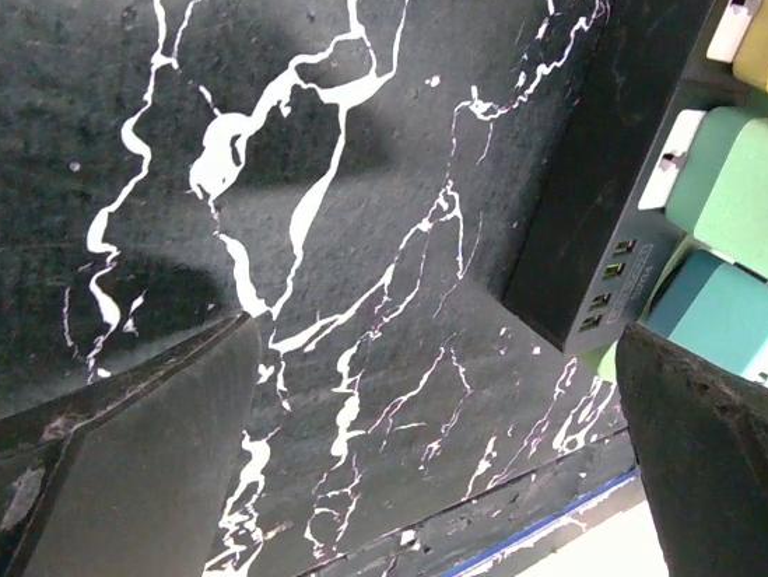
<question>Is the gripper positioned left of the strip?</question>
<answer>Yes.</answer>
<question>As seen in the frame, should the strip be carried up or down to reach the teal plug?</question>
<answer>Down.</answer>
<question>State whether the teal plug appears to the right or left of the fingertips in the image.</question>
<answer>Right.</answer>
